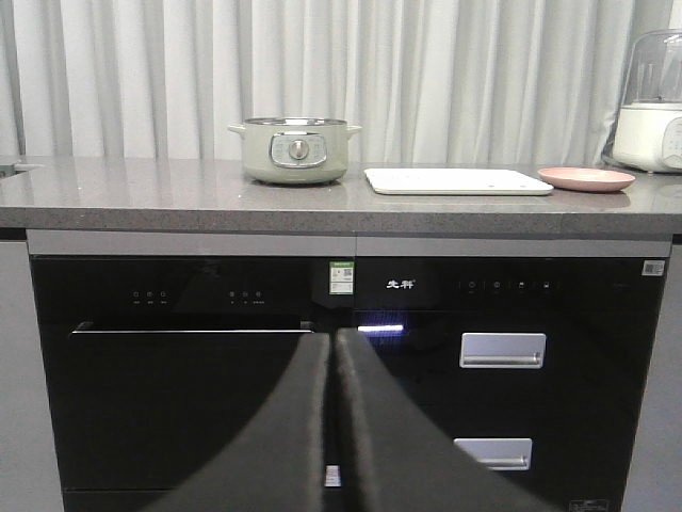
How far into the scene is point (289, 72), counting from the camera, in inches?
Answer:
59.5
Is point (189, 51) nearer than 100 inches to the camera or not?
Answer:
yes
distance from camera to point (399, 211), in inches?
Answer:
36.0
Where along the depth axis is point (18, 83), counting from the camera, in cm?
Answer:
149.6
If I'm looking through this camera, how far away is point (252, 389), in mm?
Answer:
1044
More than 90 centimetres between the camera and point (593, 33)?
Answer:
yes
